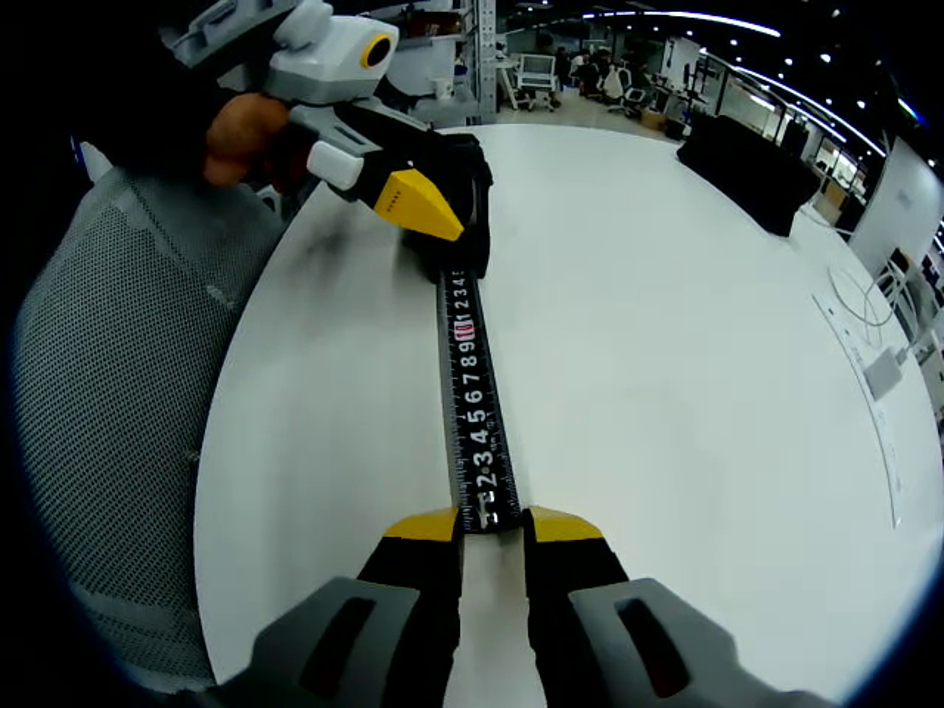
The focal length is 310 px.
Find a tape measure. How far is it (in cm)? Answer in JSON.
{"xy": [480, 460], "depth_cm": 12.5}
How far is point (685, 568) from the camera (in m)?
0.101
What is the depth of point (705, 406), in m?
0.147
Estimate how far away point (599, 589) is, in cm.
5.6
